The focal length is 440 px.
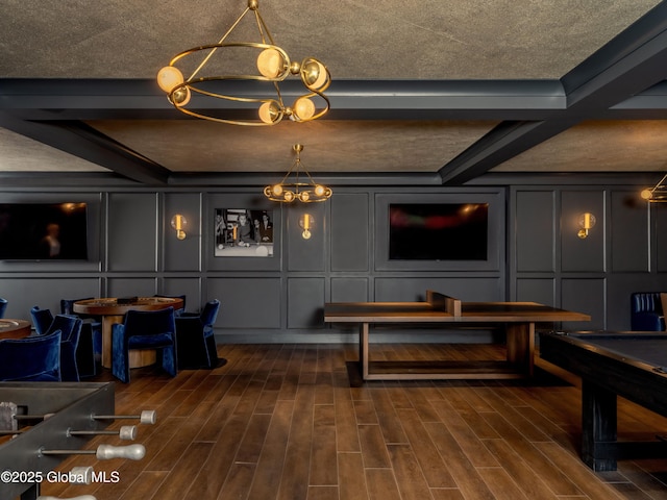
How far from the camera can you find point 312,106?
2.34 metres

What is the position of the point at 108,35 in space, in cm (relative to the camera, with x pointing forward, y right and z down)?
(241, -123, -117)

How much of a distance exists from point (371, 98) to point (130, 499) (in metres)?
2.88

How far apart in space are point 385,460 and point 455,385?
6.37ft

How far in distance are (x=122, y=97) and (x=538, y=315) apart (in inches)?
167

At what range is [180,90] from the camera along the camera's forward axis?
208 cm

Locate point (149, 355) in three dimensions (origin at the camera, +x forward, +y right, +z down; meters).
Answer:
(5.37, -2.24, 1.29)

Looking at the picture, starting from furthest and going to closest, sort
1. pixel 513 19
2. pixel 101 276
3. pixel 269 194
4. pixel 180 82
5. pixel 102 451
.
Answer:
pixel 101 276 → pixel 269 194 → pixel 513 19 → pixel 180 82 → pixel 102 451

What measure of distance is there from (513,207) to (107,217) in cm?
634

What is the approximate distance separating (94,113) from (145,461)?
246cm

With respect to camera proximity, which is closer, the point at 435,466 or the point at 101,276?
the point at 435,466

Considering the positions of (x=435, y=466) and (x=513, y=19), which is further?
(x=435, y=466)

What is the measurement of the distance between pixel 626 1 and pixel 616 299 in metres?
6.00

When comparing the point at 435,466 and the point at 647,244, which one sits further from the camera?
the point at 647,244

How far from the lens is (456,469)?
108 inches

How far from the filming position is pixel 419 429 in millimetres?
3389

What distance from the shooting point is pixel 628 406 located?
3.88m

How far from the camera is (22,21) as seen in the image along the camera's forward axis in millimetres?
2250

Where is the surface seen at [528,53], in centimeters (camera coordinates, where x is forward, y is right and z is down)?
(264, 117, -118)

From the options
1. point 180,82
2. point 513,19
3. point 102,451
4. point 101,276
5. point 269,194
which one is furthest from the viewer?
point 101,276

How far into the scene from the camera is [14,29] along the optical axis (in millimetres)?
2328

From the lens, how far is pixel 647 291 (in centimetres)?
689

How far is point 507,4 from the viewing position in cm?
212
